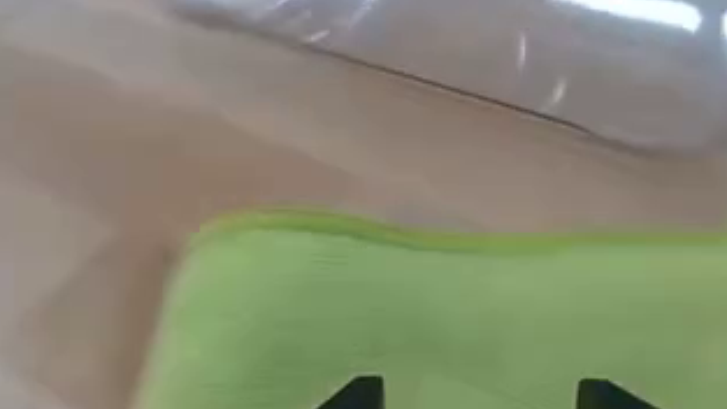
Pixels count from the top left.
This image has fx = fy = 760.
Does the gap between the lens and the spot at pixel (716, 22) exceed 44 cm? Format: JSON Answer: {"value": false}
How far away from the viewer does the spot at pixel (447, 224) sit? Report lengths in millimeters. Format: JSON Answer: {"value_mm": 198}
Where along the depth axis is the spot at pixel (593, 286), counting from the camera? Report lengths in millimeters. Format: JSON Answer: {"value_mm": 172}
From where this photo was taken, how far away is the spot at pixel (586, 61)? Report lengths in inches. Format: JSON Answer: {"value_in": 9.6}
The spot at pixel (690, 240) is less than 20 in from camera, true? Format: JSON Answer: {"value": true}
